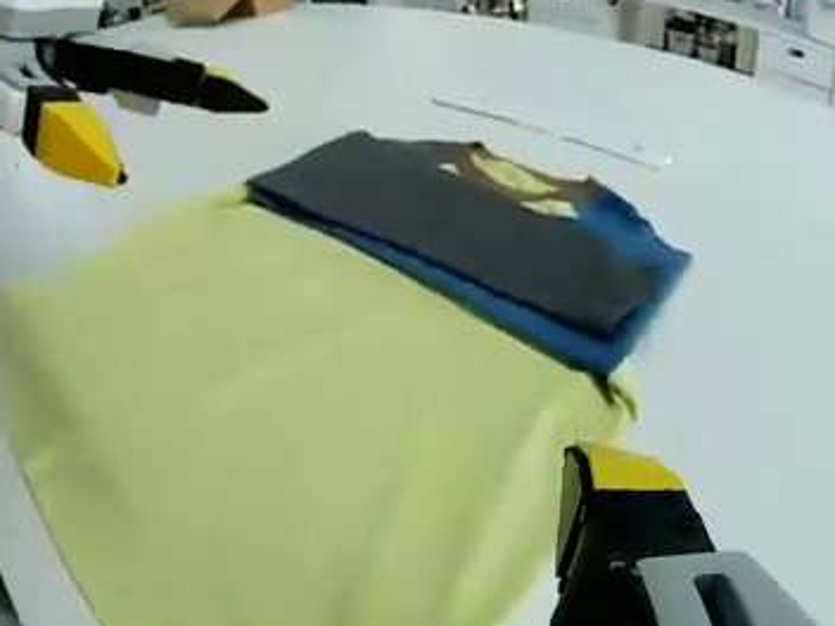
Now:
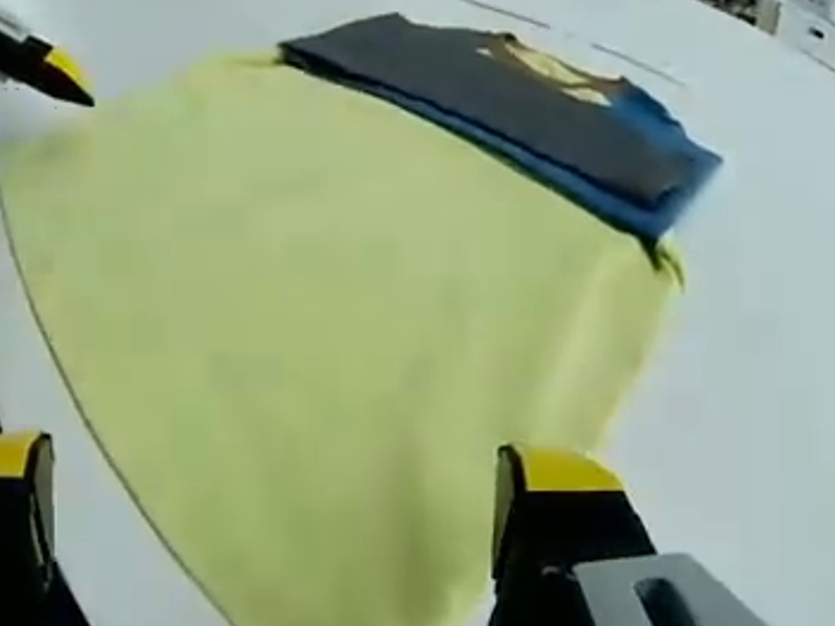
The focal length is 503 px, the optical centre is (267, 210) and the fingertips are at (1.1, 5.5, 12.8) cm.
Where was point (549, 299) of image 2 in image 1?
[490, 457]
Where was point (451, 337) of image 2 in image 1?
[392, 505]
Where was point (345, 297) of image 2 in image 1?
[295, 468]
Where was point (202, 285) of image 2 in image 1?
[168, 460]
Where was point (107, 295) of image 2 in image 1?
[86, 468]
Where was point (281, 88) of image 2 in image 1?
[245, 233]
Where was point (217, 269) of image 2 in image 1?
[180, 443]
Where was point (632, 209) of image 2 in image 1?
[586, 343]
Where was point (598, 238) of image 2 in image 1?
[549, 381]
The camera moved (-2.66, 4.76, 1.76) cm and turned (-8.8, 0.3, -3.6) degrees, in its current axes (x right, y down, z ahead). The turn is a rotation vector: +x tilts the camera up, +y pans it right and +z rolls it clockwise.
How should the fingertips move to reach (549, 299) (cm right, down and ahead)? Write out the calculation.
Match in image 1: (490, 457)
Lens distortion: large, but it has little effect on this depth
Corrected for the turn = (490, 457) rotated by (8.8, -0.3, 3.6) degrees = (461, 379)
Shift in x = 461 - 549 = -88 px
Pixels from centre = 461 - 267 = 194 px
Depth = (focal length · move right - pixels from centre · move ahead) / shift = (503 · (-2.66) - 194 · 1.76) / (-88) = (-1337.98 - 341.44) / (-88) = -1679.42 / (-88) = 19.1 cm
Right of the camera ≈ 12.2 cm
Down from the camera ≈ 3.9 cm
From the fingertips = (right, down, depth) - fingertips = (12.2, 3.9, 19.1) - (1.1, 5.5, 12.8) = (11.1, -1.6, 6.3) cm
Between the fingers? no
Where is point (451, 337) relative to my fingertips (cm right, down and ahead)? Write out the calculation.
Match in image 1: (392, 505)
Lens distortion: large, but it has little effect on this depth
Corrected for the turn = (392, 505) rotated by (8.8, -0.3, 3.6) degrees = (365, 415)
Shift in x = 365 - 451 = -86 px
Pixels from centre = 365 - 267 = 98 px
Depth = (focal length · move right - pixels from centre · move ahead) / shift = (503 · (-2.66) - 98 · 1.76) / (-86) = (-1337.98 - 172.48) / (-86) = -1510.46 / (-86) = 17.6 cm
Right of the camera ≈ 6.9 cm
Down from the camera ≈ 4.8 cm
From the fingertips = (right, down, depth) - fingertips = (6.9, 4.8, 17.6) - (1.1, 5.5, 12.8) = (5.8, -0.7, 4.8) cm
Between the fingers? no
